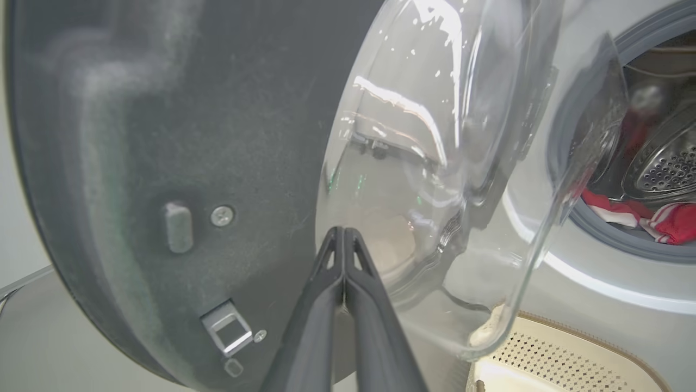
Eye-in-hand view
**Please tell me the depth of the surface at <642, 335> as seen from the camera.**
384 millimetres

